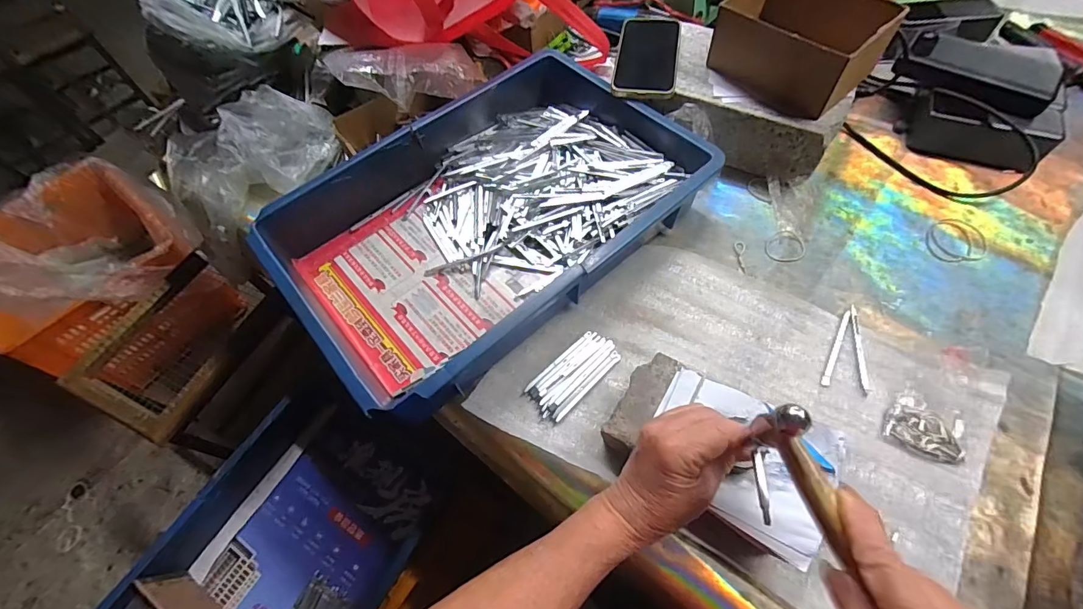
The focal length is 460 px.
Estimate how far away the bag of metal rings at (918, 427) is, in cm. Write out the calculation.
Edge pixels: (884, 415), (964, 452)
True size: about 7.6 cm
Size in the image = sqrt((964 - 884)^2 + (452 - 415)^2) = 88 px
Distance = focal length * true size / size in the image = 460 * 7.6 / 88 = 39.7 cm
